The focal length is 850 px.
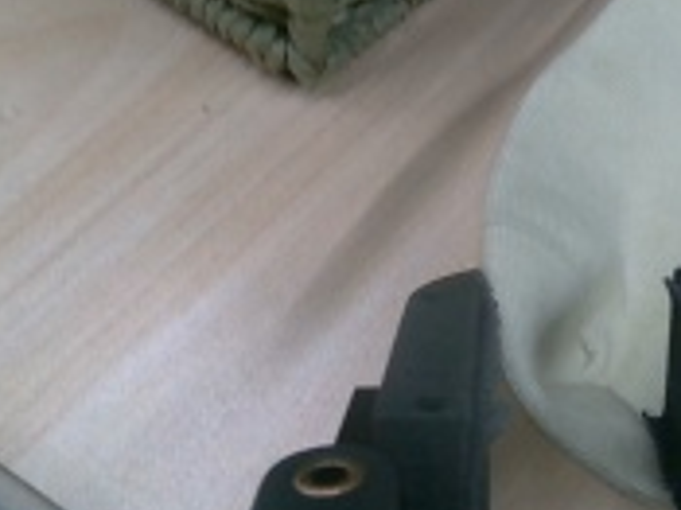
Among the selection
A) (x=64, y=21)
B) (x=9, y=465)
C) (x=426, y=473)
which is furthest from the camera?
(x=64, y=21)

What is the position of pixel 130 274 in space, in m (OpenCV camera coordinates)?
(-0.030, 0.003, 0.134)

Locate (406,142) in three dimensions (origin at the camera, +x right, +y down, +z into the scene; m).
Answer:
(0.012, -0.020, 0.154)

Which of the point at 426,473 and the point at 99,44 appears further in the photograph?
the point at 99,44

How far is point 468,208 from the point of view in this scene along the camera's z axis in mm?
148

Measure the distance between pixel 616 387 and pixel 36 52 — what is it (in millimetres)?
111

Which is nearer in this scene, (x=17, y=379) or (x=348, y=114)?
(x=17, y=379)

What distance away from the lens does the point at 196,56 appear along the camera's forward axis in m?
0.159

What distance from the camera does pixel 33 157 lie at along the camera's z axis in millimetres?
144

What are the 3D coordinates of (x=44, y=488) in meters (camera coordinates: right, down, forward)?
(-0.037, 0.030, 0.117)

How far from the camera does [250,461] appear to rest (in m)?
0.121

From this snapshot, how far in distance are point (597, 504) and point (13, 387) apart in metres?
0.084

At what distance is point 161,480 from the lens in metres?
0.118

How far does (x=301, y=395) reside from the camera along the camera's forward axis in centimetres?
12.7

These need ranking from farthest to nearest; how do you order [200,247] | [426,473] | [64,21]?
[64,21], [200,247], [426,473]

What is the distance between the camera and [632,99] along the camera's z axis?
0.159 metres

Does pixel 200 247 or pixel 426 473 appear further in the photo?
pixel 200 247

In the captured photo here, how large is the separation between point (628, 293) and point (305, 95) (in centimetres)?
6.8

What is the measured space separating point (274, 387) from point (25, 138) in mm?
57

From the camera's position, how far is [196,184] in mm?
144

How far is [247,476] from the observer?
120 millimetres

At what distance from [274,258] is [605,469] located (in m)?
0.066

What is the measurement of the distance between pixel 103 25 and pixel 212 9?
0.066ft
